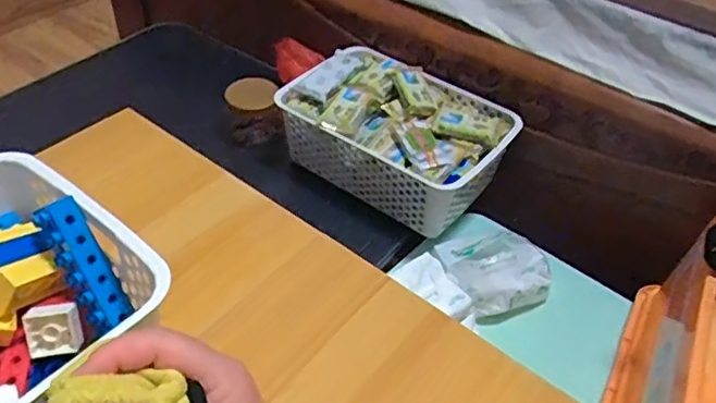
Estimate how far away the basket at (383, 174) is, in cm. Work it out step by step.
Edges: (294, 79), (486, 188)
True size ≈ 31.7 cm
Size in pixels = √((486 - 294)² + (188 - 79)²) = 221 px
Focal length ≈ 610 px
Depth = focal length × true size / size in pixels = 610 × 31.7 / 221 = 87.5 cm
